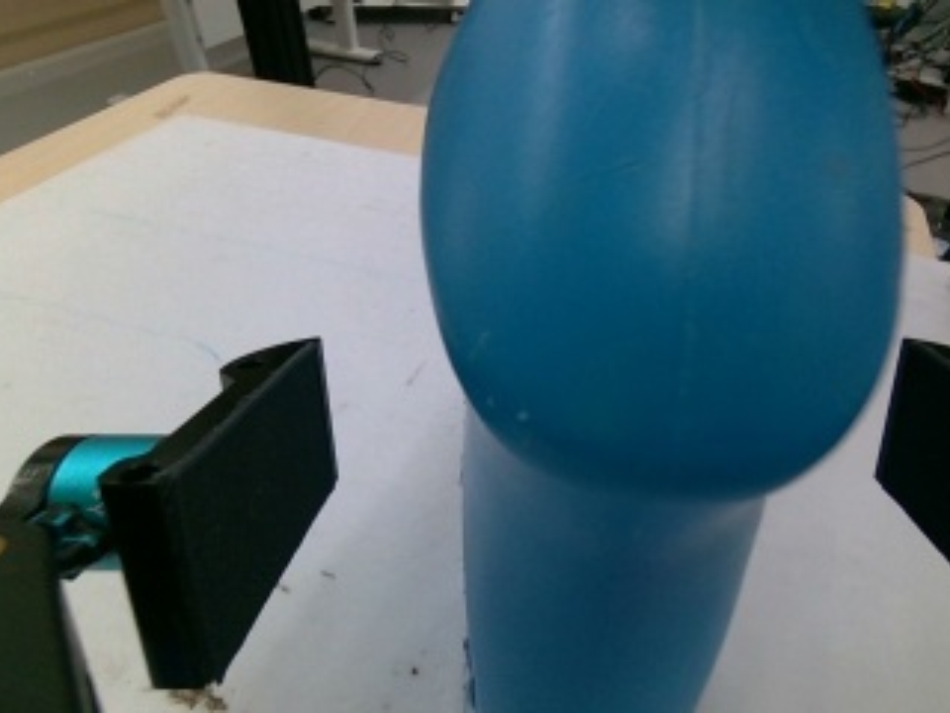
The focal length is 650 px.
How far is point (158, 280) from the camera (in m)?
0.299
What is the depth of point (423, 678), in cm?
17.4
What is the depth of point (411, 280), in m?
0.310
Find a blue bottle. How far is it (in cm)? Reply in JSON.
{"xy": [660, 170], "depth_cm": 5.6}
